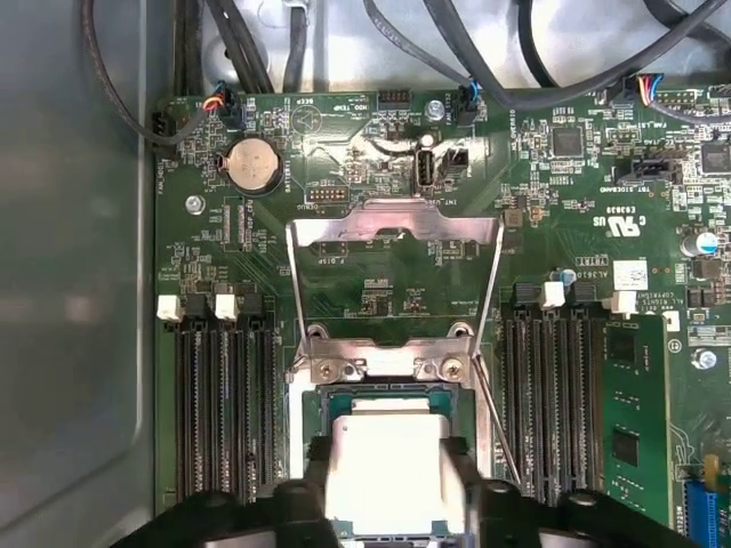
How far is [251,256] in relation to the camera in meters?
0.18

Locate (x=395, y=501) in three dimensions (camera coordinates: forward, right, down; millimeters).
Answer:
(158, 12, 78)

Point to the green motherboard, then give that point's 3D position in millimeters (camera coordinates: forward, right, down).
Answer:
[378, 290], at (175, 6, 4)

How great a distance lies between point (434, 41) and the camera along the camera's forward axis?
0.19 meters

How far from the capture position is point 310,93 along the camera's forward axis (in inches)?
7.05

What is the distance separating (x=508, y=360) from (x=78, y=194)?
156mm

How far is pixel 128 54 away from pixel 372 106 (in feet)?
0.30

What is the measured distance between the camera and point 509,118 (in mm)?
177

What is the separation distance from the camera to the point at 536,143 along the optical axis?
0.18 m

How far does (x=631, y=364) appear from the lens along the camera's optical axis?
0.494 feet

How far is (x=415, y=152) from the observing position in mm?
175

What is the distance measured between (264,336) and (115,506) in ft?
0.24

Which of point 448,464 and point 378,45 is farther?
point 378,45

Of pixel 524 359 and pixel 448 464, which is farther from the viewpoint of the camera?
pixel 524 359

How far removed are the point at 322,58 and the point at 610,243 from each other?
0.14m

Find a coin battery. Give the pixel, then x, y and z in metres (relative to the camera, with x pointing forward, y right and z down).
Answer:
[252,167], at (0.171, -0.042, -0.042)

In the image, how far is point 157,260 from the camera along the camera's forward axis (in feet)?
0.58

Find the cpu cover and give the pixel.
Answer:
[394, 224]

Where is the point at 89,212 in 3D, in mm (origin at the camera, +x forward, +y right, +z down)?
(141, -85, -21)

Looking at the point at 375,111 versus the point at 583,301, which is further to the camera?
the point at 375,111
